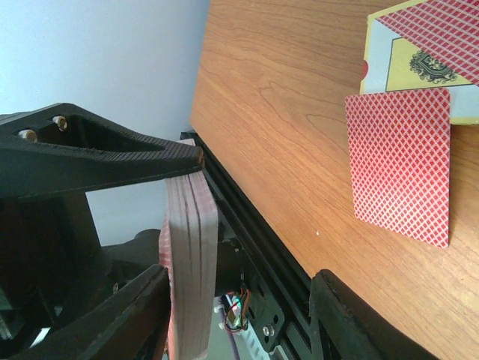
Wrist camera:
The actual length of the red-backed card at (400, 129) is close to 8.7 cm.
The camera sees the red-backed card at (400, 129) at a depth of 16.3 cm.
The real width of the red-backed card at (400, 129) is roughly 6.1 cm.
